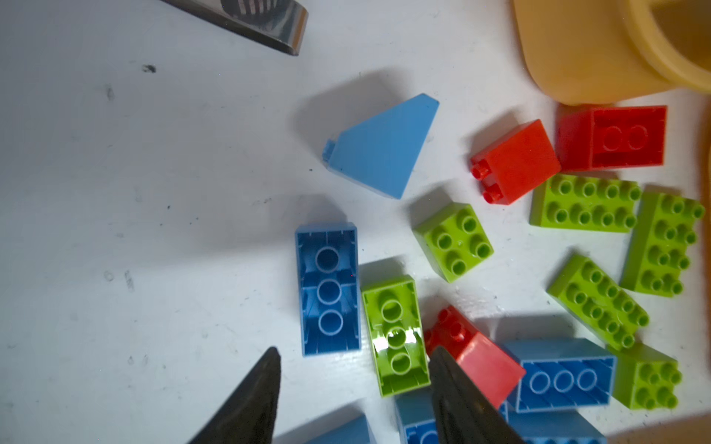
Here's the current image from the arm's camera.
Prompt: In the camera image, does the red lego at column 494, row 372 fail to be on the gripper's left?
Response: yes

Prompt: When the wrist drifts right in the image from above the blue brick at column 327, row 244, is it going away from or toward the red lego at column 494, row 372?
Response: toward

